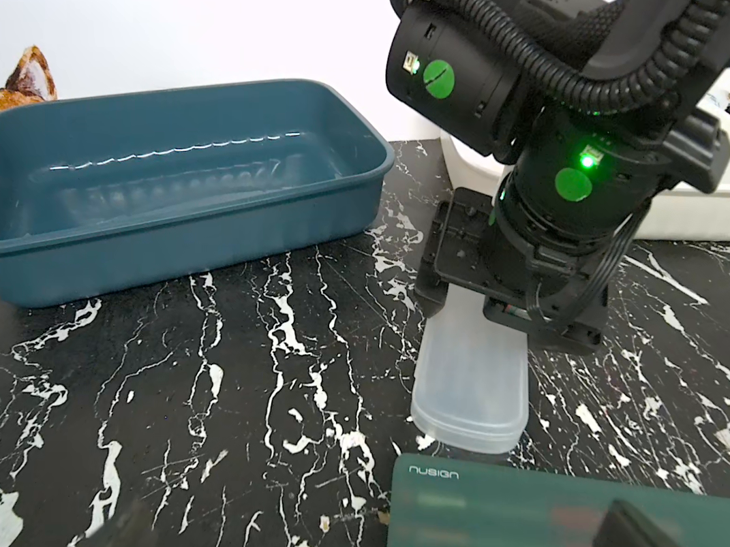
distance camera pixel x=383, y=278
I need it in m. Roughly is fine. 0.41
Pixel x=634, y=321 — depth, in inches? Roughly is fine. 15
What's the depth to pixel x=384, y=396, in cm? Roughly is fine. 31
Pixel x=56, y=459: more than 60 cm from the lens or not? no
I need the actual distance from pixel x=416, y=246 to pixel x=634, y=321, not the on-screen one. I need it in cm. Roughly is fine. 20
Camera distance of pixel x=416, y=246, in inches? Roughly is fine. 17
